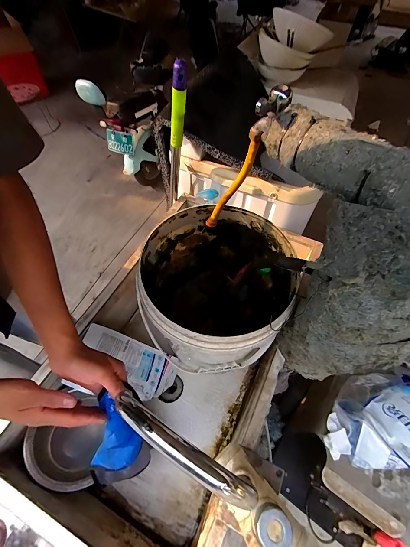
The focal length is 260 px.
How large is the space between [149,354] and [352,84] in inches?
43.24

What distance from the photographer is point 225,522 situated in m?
0.419

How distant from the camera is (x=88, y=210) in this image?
5.827ft

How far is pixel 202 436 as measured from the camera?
640 millimetres

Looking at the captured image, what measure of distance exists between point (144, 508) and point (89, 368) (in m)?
0.425

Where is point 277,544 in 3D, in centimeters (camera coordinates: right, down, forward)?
(8.2, 30.9, 29.8)

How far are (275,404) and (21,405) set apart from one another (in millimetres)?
933

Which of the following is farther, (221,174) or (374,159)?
(221,174)

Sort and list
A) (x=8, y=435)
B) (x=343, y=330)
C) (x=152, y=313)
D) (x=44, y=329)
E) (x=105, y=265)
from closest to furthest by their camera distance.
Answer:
(x=343, y=330), (x=44, y=329), (x=152, y=313), (x=8, y=435), (x=105, y=265)

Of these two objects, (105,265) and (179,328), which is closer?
(179,328)

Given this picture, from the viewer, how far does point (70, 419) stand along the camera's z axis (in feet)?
1.211

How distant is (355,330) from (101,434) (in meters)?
0.636

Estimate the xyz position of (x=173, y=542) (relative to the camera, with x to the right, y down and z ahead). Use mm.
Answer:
(-66, 558, 542)

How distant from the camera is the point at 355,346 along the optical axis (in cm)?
34.3

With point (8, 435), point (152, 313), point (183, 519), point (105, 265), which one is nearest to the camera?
point (152, 313)

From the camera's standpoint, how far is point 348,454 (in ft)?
2.298

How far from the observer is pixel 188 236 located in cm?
59.2

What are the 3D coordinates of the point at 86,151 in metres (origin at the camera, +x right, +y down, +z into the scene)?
(-0.960, -0.991, 2.113)

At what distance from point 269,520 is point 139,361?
428mm

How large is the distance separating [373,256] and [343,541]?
1066mm

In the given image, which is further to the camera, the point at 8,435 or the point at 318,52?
the point at 318,52

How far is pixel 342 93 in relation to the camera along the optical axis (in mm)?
885

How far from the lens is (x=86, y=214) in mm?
1763
